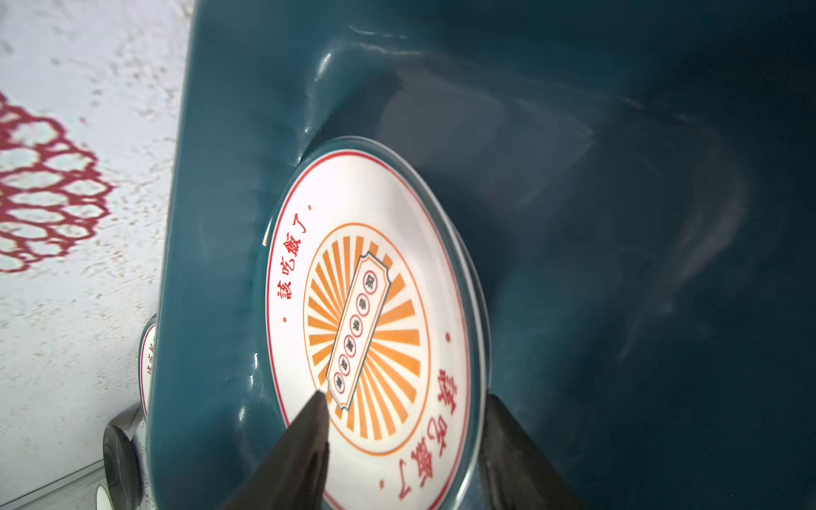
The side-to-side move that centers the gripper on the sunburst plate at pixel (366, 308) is 18 mm left.
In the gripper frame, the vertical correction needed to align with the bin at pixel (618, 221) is 48 mm up.
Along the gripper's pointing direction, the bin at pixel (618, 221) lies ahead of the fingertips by 37 mm.
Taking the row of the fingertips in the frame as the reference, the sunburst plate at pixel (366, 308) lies above it.
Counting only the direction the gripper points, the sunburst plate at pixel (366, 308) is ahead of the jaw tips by 54 mm.
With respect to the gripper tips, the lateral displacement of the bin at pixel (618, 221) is 81 mm right.
